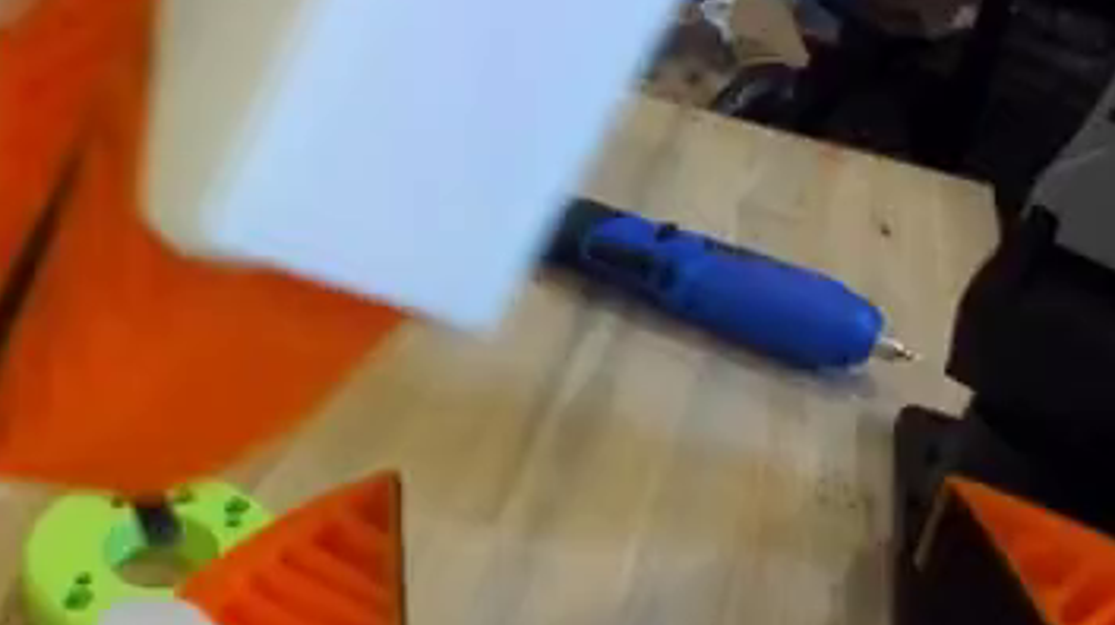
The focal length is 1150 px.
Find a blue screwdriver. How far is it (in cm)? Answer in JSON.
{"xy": [769, 304], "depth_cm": 57.8}
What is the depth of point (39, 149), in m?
0.12
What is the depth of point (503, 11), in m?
0.09
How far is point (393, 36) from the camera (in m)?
0.08
